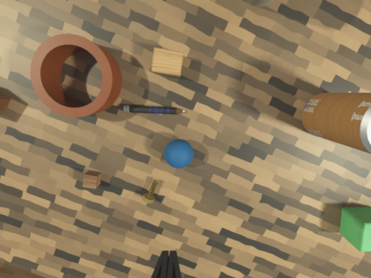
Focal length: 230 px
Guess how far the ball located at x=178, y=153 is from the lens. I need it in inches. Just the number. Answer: 12.3
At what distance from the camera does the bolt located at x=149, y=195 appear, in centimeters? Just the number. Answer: 35.4
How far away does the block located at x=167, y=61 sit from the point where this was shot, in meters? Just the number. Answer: 0.296
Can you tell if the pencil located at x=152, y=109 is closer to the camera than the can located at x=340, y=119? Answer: no
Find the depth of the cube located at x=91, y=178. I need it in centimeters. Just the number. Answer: 34.0
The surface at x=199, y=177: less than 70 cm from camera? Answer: yes
